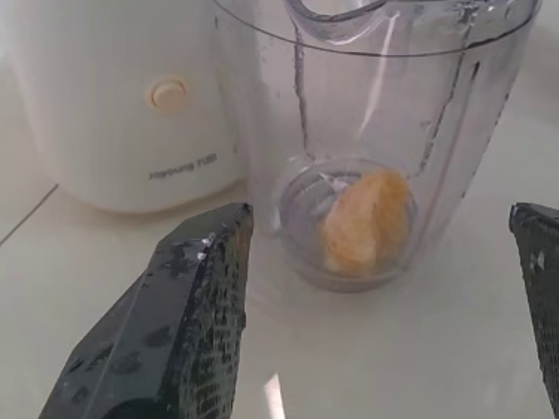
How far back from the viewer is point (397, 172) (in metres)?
0.248

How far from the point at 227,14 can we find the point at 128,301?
15.8 centimetres

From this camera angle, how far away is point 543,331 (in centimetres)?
8.9

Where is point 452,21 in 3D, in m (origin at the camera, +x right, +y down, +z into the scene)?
(0.051, -0.056, 0.167)

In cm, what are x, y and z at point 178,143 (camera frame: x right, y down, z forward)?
(-5.3, -3.5, 31.5)

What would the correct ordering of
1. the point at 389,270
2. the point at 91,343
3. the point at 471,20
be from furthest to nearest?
the point at 389,270
the point at 471,20
the point at 91,343

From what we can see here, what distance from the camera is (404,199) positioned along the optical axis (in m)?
0.264

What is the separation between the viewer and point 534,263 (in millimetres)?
92

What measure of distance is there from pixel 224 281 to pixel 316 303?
0.232 metres

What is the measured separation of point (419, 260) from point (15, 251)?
223 mm

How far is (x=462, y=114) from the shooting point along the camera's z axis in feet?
0.693

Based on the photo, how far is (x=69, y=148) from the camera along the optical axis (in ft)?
1.042

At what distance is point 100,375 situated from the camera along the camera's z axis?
64mm

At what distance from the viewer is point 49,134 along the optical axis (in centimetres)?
31.9

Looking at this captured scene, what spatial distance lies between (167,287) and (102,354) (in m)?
0.010

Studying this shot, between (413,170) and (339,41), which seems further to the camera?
(413,170)

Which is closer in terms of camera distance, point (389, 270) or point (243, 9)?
point (243, 9)

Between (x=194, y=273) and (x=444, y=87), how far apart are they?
14.6 centimetres

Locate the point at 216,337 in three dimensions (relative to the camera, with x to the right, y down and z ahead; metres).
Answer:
(-0.008, 0.016, 0.075)

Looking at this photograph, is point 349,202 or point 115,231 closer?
point 349,202

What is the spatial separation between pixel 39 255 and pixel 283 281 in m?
0.135

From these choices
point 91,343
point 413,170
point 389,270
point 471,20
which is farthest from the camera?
point 389,270

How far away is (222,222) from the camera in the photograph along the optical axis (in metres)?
0.088
